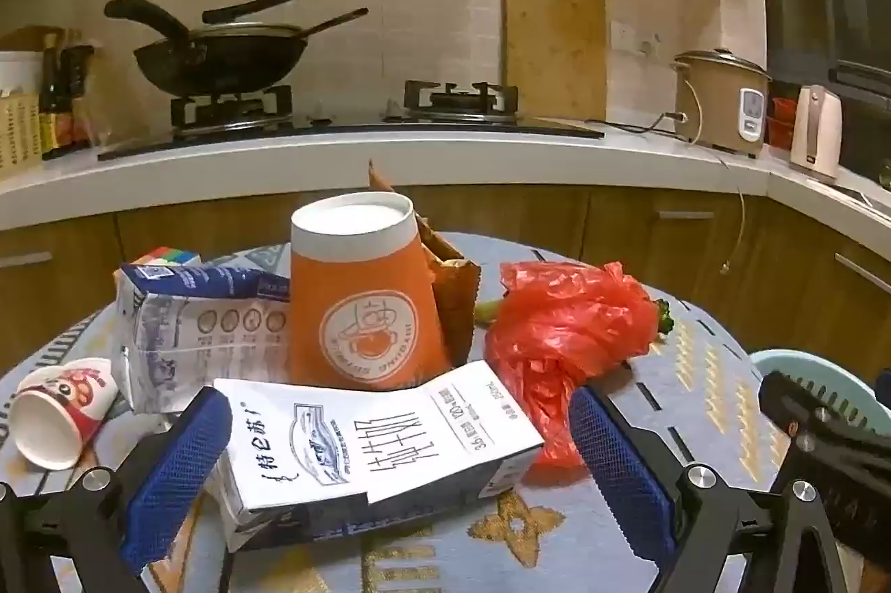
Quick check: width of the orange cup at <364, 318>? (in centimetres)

Maybe 6.1 centimetres.

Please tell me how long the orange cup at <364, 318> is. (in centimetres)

Estimated 8.7 centimetres.

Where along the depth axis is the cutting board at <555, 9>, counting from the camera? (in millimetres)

The cutting board at <555, 9> sits about 902 millimetres away.

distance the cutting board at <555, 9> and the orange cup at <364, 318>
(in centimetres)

My estimate is 110.8 centimetres.

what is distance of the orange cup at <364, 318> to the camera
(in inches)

Roughly 6.6 inches.

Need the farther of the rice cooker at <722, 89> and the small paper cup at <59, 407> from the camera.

The rice cooker is further.

